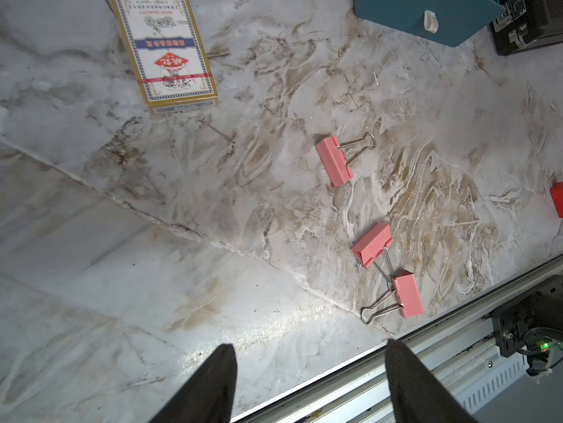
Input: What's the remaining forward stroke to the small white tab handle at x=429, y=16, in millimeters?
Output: The small white tab handle at x=429, y=16: 306 mm.
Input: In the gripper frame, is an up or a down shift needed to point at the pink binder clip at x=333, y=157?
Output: It's up in the gripper's frame.
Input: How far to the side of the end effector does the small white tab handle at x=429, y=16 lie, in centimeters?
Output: 14.7 cm right, approximately.
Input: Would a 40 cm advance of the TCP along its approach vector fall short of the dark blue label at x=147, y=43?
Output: No.
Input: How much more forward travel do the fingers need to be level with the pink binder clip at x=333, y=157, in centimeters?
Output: Approx. 19.4 cm.
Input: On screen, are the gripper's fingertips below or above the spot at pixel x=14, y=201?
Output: In the image, the gripper's fingertips are below the spot at pixel x=14, y=201.
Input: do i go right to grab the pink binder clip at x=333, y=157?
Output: Yes.
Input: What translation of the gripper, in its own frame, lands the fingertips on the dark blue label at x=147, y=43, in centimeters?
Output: Move the gripper 13.4 cm left, 12.2 cm up and 17.3 cm forward.
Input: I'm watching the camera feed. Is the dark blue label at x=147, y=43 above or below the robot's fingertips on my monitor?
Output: The dark blue label at x=147, y=43 appears above the robot's fingertips in the photo.
